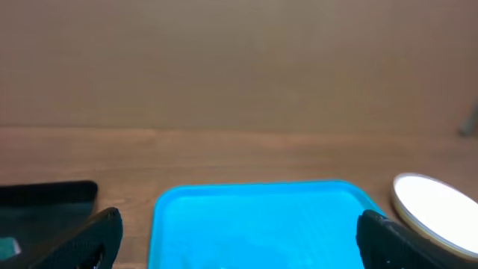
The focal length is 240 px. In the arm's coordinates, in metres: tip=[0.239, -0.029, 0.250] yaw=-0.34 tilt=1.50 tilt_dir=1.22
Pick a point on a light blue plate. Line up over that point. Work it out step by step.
Light blue plate: at (256, 226)
Where the gripper would land: below the picture
Gap right in the picture ~ 0.065 m
Gap up in the picture ~ 0.210 m
Picture right, in the arm's axes = (cos(yaw), sin(yaw)) = (cos(-0.34), sin(-0.34)) = (0.943, -0.333)
Picture up, in the arm's axes = (-sin(yaw), cos(yaw)) = (0.333, 0.943)
Move = gap right * picture right + gap up * picture up = 0.065 * (0.943, -0.333) + 0.210 * (0.333, 0.943) = (0.131, 0.176) m
Goal = tip + move = (0.239, -0.029) + (0.131, 0.176) = (0.370, 0.147) m
Distance to move = sqrt(0.131**2 + 0.176**2) = 0.219 m
Already lined up (within 0.02 m)? 0.219 >= 0.02, so no
